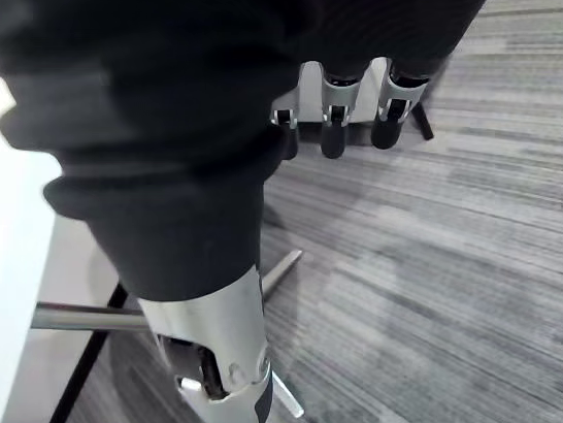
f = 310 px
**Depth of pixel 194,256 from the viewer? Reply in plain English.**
The camera is 0.059 m from pixel 194,256.

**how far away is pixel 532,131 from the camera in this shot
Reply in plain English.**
Roughly 0.516 m.

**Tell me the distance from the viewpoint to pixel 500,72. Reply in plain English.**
Roughly 0.582 m from the viewpoint.

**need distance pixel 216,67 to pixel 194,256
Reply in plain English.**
Just about 0.033 m.

